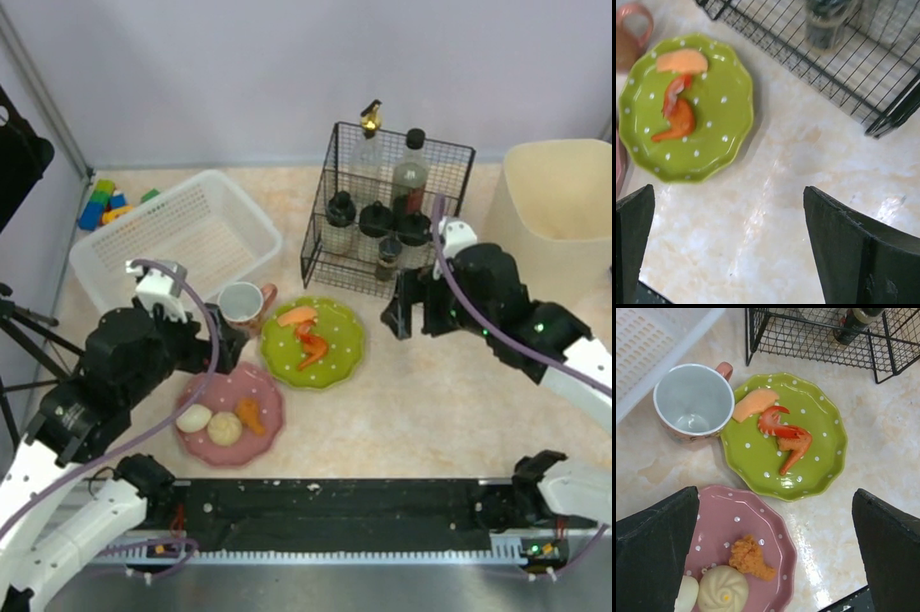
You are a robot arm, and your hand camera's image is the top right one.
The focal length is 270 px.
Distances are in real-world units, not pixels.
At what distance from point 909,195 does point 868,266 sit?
26.0cm

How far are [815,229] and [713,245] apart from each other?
251 mm

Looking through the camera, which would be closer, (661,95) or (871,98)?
(871,98)

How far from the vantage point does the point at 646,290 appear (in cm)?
36.0

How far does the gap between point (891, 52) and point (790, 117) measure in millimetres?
129

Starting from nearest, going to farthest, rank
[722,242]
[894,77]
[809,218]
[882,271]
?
[882,271], [809,218], [894,77], [722,242]

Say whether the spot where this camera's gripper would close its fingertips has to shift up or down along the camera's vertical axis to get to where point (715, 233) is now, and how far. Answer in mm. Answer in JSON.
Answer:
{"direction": "down", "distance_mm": 84}

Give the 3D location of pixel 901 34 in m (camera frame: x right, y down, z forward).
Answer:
(0.121, -0.107, 0.266)

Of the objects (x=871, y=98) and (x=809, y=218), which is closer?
(x=809, y=218)

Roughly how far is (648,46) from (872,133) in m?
0.325

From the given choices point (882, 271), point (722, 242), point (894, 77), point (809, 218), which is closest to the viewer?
point (882, 271)

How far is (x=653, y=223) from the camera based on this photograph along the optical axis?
36.4 centimetres

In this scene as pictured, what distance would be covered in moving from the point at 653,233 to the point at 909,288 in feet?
1.197

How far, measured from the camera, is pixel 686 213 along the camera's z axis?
356 millimetres

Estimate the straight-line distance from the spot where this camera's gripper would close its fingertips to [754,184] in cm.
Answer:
19.6

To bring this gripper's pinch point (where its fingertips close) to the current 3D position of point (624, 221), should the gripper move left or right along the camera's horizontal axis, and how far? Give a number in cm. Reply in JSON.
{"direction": "left", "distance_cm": 3.4}

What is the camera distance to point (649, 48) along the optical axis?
38.1 centimetres

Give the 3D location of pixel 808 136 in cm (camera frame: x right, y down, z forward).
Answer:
(4.7, -1.9, 33.4)

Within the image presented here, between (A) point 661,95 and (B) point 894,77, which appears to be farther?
(A) point 661,95

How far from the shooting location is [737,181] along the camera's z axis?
346mm

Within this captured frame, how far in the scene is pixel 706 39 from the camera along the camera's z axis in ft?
1.122

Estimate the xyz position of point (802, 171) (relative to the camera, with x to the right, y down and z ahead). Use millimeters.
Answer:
(40, 23, 333)

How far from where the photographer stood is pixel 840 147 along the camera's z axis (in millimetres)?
326

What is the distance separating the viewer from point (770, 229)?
1.100 feet

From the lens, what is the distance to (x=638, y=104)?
36.9 cm

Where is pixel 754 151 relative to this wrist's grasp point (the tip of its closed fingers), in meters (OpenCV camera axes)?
(0.004, -0.022, 0.198)

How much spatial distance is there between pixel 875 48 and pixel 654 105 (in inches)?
11.26
